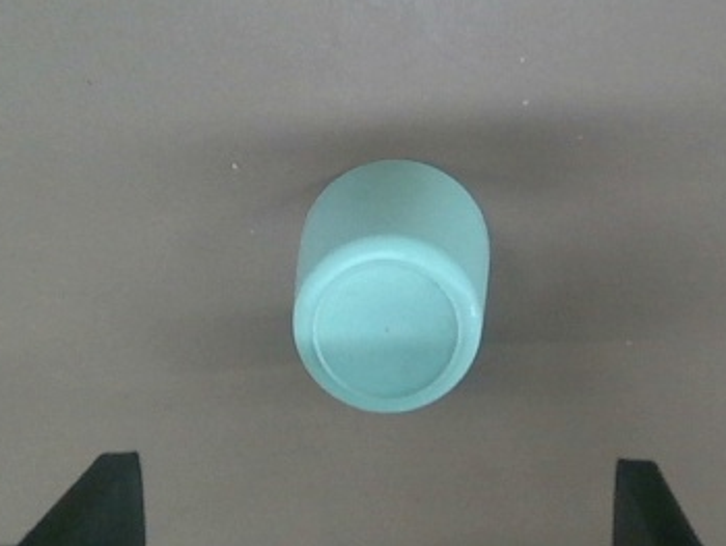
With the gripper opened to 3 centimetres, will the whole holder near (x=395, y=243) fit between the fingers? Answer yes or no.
No
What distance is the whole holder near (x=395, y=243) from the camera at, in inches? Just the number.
9.2
